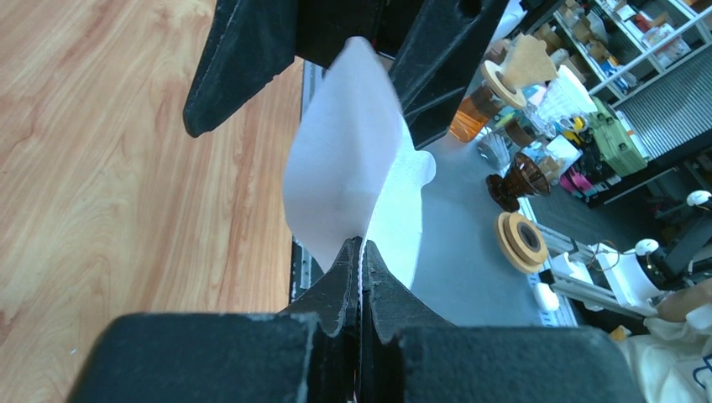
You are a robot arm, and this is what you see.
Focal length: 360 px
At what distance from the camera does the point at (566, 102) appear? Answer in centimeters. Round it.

Roughly 72 centimeters.

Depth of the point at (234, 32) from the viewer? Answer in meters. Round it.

Roughly 0.13 meters.

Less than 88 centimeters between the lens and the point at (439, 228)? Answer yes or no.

Yes.

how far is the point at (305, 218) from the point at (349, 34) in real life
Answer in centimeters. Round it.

Roughly 9 centimeters.

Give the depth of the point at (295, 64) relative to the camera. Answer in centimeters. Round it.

Roughly 59 centimeters.

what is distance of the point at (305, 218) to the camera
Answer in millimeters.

Roughly 146 millimeters.

